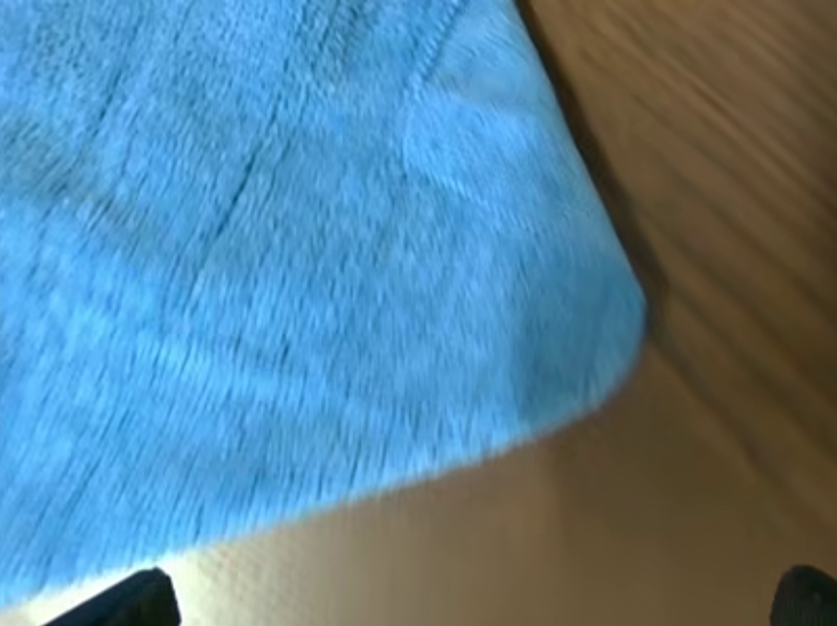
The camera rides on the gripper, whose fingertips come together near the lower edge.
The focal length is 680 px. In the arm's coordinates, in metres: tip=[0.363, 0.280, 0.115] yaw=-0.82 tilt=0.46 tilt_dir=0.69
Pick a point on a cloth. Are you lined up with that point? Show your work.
Cloth: pixel (218, 282)
Spot straight below the gripper: (455, 494)
Offset right in the picture ≈ -0.074 m
Offset up in the picture ≈ 0.066 m
Picture right, in the arm's axes = (cos(yaw), sin(yaw)) = (cos(-0.82), sin(-0.82)) = (0.682, -0.731)
Picture up, in the arm's axes = (-sin(yaw), cos(yaw)) = (0.731, 0.682)
Move = offset right * picture right + offset up * picture up = -0.074 * (0.682, -0.731) + 0.066 * (0.731, 0.682) = (-0.002, 0.099) m
New position = tip + move = (0.363, 0.280) + (-0.002, 0.099) = (0.361, 0.379) m
Length of the move = sqrt((-0.002)^2 + 0.099^2) = 0.099 m
Lined up (within 0.02 m)? 0.099 >= 0.02, so no
